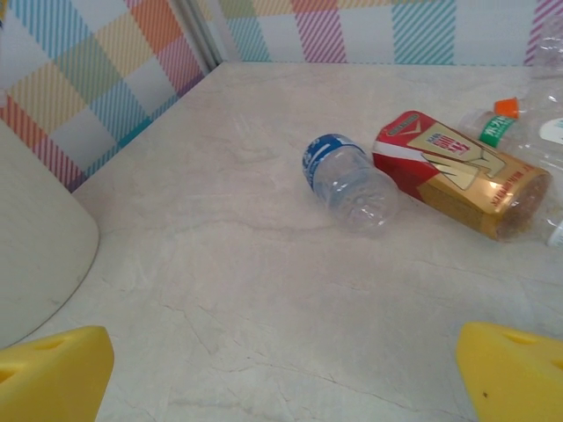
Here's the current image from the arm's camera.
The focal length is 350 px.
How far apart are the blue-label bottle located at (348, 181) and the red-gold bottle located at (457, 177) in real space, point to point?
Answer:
8.8 cm
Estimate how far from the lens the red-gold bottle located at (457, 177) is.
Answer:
28.0 cm
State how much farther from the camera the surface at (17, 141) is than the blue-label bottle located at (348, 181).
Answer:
7.9 cm
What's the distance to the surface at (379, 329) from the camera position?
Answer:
27.8 cm
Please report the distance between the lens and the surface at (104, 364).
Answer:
9.0 cm
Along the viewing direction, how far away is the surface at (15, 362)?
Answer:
7.0 cm
